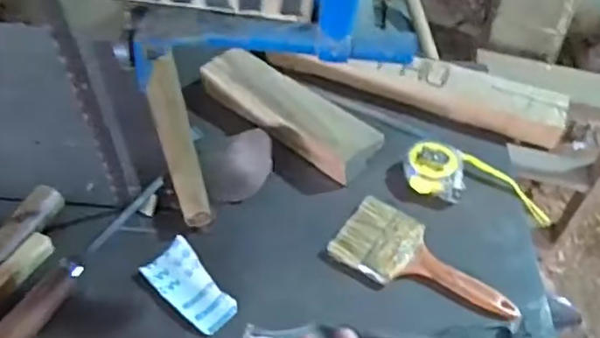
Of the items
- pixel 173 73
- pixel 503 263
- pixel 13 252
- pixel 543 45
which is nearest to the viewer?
pixel 13 252

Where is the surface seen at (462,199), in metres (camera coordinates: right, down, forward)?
(0.184, 0.034, 0.696)

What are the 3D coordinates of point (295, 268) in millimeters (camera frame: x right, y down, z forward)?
(-5, 100, 616)

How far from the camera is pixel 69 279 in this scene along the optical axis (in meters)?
0.572

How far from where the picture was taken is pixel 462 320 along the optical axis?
590mm

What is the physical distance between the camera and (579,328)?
143.5 centimetres

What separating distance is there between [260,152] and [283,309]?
0.604 feet

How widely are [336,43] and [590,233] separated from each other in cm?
147.9

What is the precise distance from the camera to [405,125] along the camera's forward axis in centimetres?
79.1

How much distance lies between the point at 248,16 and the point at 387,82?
0.346m

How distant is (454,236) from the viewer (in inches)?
26.56

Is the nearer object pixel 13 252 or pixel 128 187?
pixel 13 252

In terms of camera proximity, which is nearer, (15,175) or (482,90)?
(15,175)

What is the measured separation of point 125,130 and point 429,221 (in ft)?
1.264

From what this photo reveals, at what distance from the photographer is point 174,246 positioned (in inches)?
24.47

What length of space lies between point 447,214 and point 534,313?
0.142 meters

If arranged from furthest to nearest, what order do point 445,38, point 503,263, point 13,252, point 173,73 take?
point 445,38 → point 173,73 → point 503,263 → point 13,252

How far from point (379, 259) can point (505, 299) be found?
0.129m

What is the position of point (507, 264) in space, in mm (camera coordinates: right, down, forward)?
(219, 101, 647)

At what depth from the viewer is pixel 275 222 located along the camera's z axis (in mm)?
656

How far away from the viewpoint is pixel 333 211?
2.183ft

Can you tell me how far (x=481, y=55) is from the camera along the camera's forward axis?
127.7 centimetres

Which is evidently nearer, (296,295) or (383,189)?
(296,295)
